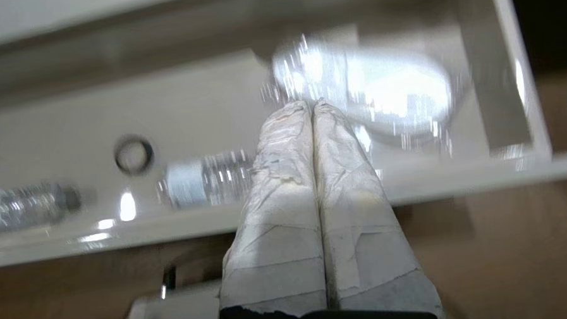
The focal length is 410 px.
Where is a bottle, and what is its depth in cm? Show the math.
Position in the image: (7, 209)
Edge pixels: (22, 188), (27, 226)
Size in pixels = sqrt((27 - 22)^2 + (226 - 188)^2) = 38 px
Real size: about 6.6 cm
Depth = focal length * real size / size in pixels = 410 * 6.6 / 38 = 71.2 cm
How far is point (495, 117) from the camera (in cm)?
58.6
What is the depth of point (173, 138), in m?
0.703
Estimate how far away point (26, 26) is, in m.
0.523
